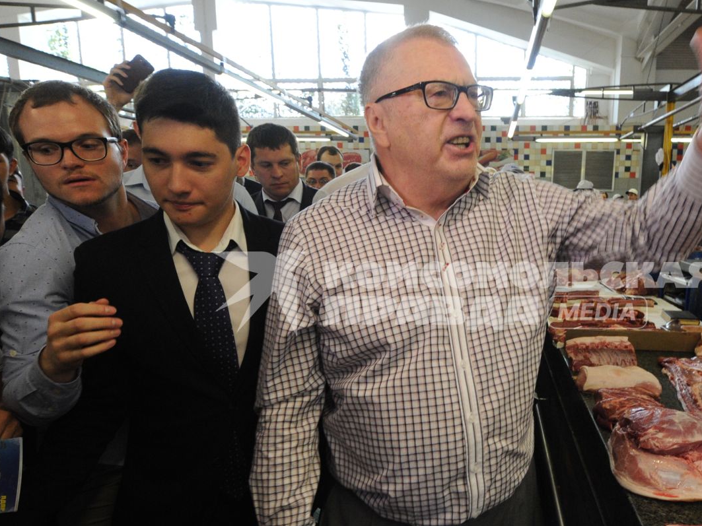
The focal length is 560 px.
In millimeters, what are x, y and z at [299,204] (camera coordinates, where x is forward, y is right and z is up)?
(4524, -352, 444)

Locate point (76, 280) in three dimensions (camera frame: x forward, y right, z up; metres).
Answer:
(1.79, -0.75, -0.06)

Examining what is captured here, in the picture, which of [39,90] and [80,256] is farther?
[39,90]

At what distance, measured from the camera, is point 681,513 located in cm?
136

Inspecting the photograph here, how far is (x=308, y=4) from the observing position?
15.7 meters

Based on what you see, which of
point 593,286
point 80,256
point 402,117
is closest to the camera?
point 402,117

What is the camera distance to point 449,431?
4.73 ft

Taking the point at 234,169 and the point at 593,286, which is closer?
the point at 234,169

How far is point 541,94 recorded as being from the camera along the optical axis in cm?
785

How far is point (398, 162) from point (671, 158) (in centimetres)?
1214

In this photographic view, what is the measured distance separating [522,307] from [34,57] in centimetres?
759

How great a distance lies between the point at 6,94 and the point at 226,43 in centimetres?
810

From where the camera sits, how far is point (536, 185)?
5.41ft

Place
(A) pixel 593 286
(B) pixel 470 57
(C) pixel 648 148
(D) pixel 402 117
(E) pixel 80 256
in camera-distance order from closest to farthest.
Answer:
(D) pixel 402 117, (E) pixel 80 256, (A) pixel 593 286, (C) pixel 648 148, (B) pixel 470 57

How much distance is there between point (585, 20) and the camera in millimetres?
12254

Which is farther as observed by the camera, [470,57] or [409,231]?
[470,57]

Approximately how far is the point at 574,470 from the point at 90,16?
5625 millimetres

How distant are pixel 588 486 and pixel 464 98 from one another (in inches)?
60.1

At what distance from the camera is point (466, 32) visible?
1466 cm

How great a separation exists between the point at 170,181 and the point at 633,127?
11.3m

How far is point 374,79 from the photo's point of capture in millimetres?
1601

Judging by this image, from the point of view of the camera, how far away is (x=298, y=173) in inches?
185

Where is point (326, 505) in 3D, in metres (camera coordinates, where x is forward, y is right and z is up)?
(1.73, -0.06, -0.75)
